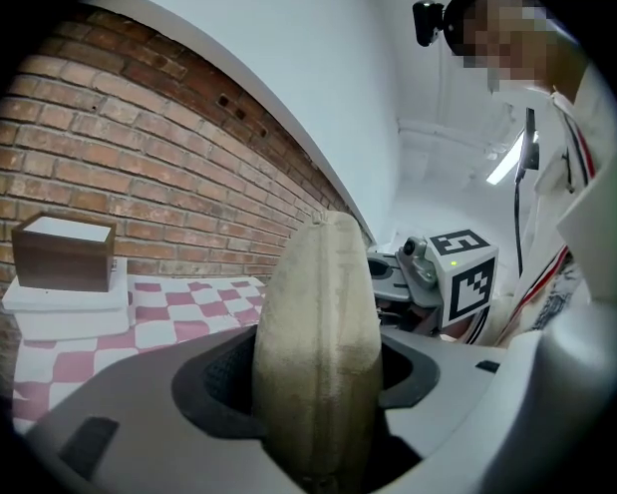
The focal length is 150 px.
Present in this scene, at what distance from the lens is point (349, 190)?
0.965 meters

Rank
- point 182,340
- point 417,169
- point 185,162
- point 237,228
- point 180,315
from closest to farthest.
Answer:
point 182,340 → point 180,315 → point 185,162 → point 237,228 → point 417,169

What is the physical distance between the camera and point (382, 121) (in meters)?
1.005

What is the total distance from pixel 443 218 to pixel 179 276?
11.967ft

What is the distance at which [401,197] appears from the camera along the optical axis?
271.0 centimetres

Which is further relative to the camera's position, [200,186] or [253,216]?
[253,216]

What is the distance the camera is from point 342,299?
0.243ft

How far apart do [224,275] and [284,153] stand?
62.0cm

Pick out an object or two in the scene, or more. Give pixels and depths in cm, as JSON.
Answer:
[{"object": "case", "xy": [317, 343], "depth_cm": 6.0}]

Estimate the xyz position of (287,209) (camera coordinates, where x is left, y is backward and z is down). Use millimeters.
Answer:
(112, -788, -203)

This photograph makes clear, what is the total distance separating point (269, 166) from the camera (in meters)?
0.598

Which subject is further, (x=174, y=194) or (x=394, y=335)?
(x=174, y=194)

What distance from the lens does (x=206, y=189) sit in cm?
43.4

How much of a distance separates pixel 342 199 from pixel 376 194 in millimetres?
503

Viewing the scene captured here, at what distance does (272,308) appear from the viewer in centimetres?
7.9

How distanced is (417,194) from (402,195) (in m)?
0.295

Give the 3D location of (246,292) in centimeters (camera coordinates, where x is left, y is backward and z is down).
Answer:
(24.8, -56.4, 18.4)

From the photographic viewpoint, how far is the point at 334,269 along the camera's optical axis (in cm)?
8.6
